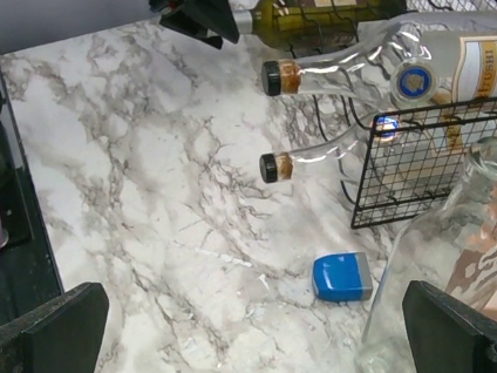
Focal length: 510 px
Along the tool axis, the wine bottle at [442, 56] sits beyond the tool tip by 0.29 metres.
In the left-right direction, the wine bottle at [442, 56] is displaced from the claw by 0.14 metres to the right.
